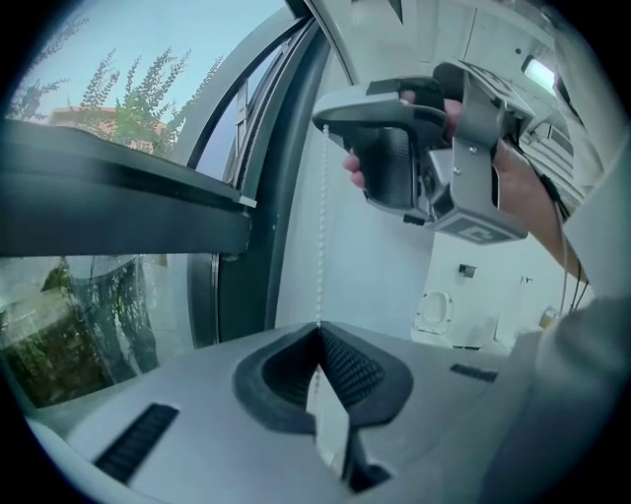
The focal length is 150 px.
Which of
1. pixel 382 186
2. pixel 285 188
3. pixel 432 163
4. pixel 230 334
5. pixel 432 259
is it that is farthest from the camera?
pixel 230 334

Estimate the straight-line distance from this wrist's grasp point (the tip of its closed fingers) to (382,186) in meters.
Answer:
0.12

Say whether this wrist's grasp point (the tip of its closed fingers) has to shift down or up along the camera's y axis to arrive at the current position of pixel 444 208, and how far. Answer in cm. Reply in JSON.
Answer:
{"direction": "up", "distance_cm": 8.2}

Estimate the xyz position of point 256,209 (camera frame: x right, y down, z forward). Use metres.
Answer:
(-0.100, -0.071, 0.236)

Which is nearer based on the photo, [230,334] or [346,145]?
[346,145]

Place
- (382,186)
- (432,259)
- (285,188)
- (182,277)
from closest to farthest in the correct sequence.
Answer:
(382,186) < (432,259) < (285,188) < (182,277)

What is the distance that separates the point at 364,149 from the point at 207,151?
380 millimetres

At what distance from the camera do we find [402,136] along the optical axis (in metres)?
0.10

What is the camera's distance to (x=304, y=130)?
23.3cm

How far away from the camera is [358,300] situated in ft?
0.72

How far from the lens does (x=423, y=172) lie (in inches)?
3.34

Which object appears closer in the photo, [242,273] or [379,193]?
[379,193]

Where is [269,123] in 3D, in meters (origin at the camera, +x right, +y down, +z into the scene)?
(-0.077, -0.213, 0.196)

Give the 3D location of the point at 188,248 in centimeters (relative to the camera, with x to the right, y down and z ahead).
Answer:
(-15.5, -0.3, 14.9)

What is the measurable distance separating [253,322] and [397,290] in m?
0.25

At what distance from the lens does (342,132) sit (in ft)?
0.37

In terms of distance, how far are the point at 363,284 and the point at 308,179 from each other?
199 millimetres

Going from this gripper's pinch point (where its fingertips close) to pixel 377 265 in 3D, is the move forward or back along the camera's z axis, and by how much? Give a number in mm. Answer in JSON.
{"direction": "forward", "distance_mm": 100}

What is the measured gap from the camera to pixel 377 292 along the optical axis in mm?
210

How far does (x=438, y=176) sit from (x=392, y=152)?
54mm

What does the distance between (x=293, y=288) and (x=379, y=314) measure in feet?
0.49

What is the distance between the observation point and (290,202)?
0.24 meters

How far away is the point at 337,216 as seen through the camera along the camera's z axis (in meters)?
0.23

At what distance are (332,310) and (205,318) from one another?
1.050 ft

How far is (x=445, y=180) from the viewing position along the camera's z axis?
0.214ft

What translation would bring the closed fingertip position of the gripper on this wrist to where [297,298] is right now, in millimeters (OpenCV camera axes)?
(-41, 31, 143)

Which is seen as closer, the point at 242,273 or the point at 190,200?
the point at 190,200
